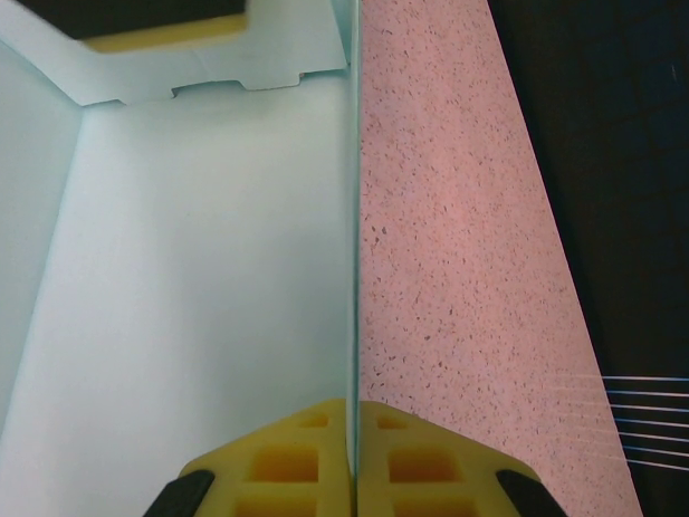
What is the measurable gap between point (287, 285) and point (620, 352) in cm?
46.1

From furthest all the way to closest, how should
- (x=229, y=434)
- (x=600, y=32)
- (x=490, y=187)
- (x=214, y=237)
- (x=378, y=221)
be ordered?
(x=600, y=32), (x=490, y=187), (x=378, y=221), (x=214, y=237), (x=229, y=434)

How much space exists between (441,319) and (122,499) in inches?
7.91

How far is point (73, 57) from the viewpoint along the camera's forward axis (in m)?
0.15

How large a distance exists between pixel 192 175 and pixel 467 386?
22.2cm

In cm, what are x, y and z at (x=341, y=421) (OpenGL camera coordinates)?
(-0.1, -3.0, -8.0)

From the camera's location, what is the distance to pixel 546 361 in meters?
0.38

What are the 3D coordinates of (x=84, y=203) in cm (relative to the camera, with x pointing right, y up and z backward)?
(-9.5, 2.0, -15.9)

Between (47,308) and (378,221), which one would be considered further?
(378,221)

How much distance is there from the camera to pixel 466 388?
0.953 feet

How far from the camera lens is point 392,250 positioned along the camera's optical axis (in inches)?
10.23

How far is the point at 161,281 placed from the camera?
155 millimetres

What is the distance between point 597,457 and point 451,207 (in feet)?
1.04

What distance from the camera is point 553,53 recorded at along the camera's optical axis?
16.25 inches

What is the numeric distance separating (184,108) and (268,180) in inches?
1.86

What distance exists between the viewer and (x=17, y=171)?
0.463 feet

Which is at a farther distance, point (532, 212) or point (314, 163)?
point (532, 212)

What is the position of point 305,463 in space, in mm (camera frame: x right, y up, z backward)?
(-6, -34, -72)

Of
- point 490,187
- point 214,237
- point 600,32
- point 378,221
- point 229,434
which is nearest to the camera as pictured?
point 229,434

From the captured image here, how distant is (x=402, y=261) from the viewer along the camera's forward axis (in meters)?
0.26

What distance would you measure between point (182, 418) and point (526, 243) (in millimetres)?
332

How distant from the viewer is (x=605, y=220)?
43.5cm

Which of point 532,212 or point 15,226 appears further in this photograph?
point 532,212
